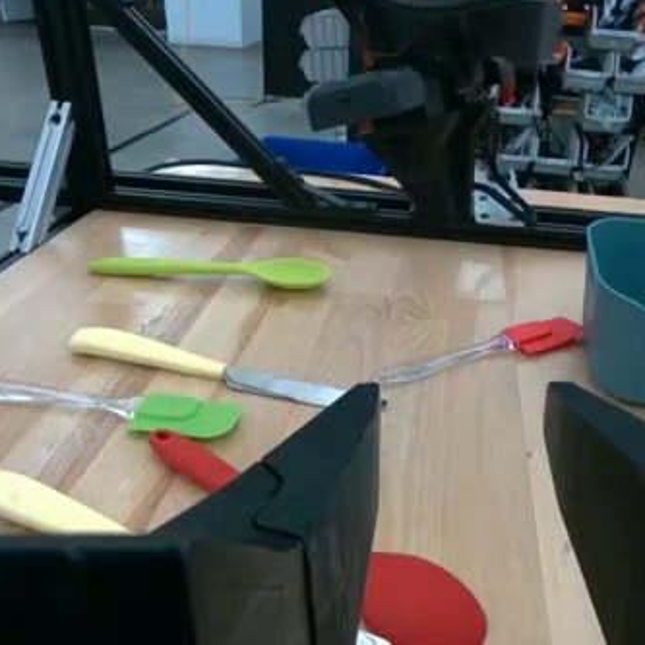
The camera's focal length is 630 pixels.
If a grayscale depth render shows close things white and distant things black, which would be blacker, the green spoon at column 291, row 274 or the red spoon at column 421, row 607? the green spoon
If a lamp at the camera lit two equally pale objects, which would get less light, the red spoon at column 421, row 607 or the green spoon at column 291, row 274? the green spoon
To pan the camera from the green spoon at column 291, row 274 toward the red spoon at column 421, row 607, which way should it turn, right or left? right
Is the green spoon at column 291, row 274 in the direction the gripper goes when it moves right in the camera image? no
